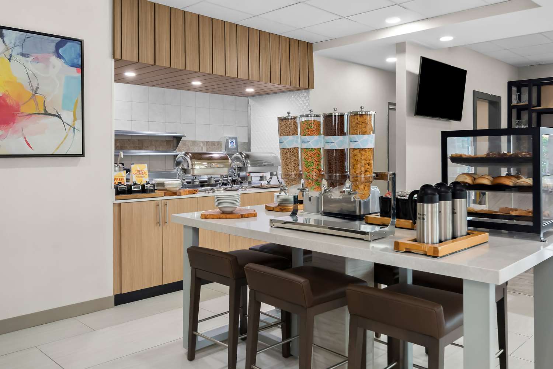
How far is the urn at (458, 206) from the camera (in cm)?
205.6
